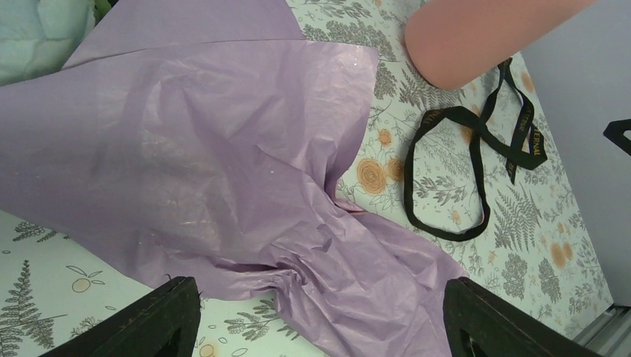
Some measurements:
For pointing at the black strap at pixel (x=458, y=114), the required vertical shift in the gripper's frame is down.
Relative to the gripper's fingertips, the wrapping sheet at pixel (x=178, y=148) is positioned 2.6 inches left, 0.8 inches up and 2.6 inches forward.
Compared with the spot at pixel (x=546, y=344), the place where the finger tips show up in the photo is higher.
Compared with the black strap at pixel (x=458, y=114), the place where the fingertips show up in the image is lower.
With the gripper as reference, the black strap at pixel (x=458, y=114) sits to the right.
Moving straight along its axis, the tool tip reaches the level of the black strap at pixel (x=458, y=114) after 14.7 inches.
